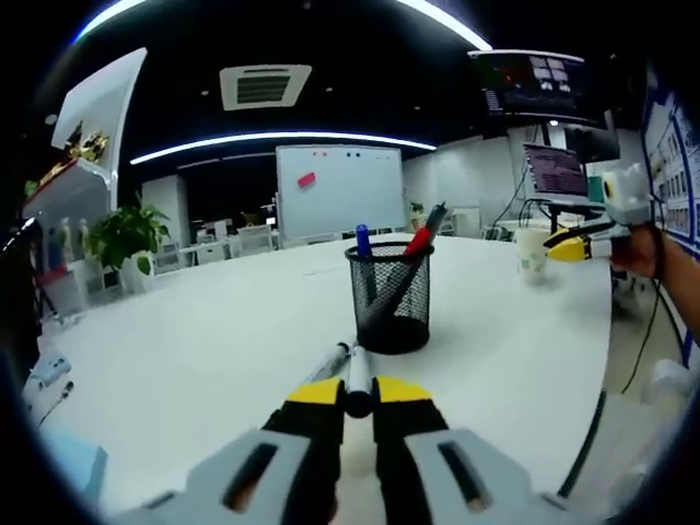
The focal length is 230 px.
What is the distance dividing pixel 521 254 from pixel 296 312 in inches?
15.57

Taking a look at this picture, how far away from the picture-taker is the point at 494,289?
0.333 metres

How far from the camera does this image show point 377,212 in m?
1.548

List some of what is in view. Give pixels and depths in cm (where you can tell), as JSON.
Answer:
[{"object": "black mesh pen holder", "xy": [389, 298]}, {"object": "blue-capped marker", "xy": [361, 238], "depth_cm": 18.9}, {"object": "white marker", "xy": [358, 377]}, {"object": "white table", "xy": [187, 361], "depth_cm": 19.5}]

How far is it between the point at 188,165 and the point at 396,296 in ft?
19.409

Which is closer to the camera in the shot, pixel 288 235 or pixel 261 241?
pixel 288 235

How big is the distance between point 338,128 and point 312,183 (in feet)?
11.225

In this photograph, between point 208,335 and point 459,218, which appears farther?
point 459,218

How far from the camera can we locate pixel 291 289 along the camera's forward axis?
0.447 m

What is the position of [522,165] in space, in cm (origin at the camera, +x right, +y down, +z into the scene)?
(333.6, -204.7, 346.4)

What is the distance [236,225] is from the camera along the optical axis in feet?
17.244

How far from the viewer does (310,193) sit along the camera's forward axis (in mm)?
1340

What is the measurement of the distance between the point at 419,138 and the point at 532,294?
223.17 inches

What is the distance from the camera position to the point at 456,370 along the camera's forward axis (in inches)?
6.74

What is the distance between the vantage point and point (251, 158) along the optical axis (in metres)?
4.904

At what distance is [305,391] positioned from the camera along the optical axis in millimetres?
89

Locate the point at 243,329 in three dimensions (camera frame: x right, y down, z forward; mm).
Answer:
(-159, 88, 280)

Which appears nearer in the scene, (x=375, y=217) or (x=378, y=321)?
(x=378, y=321)
